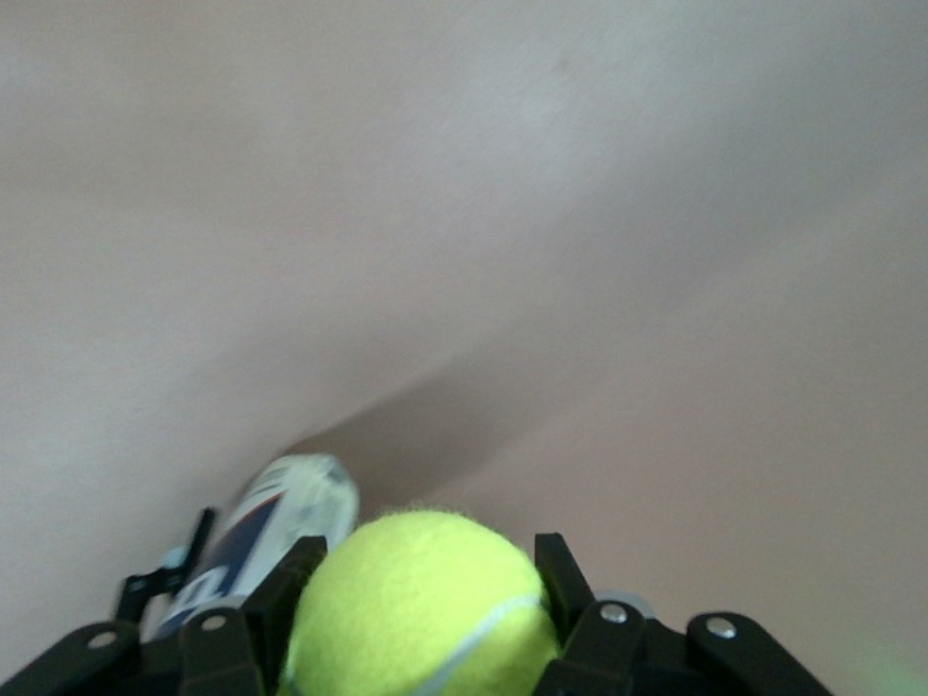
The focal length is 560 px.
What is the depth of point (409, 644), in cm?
10.5
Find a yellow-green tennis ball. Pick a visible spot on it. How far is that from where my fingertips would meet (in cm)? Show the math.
Where the fingertips would meet: at (430, 554), depth ≈ 16.4 cm
Yellow-green tennis ball: at (427, 605), depth ≈ 11.0 cm
Forward = object depth - fingertip depth = 11.0 - 16.4 = -5.4 cm
Right of the fingertips ≈ 0.3 cm
Down from the fingertips ≈ -0.9 cm
Distance = √(forward² + right² + down²) = √((-5.4)² + 0.3² + (-0.9)²) = 5.5 cm
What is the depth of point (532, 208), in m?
0.398
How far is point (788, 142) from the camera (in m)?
0.410
